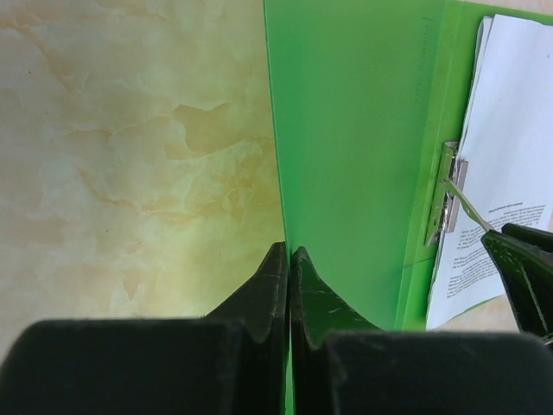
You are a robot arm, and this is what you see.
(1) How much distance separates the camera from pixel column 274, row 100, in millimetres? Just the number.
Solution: 217
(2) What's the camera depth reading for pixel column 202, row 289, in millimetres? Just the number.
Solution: 247
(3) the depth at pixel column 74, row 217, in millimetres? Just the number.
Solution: 194
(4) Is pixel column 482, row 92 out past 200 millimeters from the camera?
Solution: yes
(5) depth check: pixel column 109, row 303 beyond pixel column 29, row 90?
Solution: yes
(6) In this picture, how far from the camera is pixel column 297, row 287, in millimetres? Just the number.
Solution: 98
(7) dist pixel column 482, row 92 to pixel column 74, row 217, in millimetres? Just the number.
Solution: 321
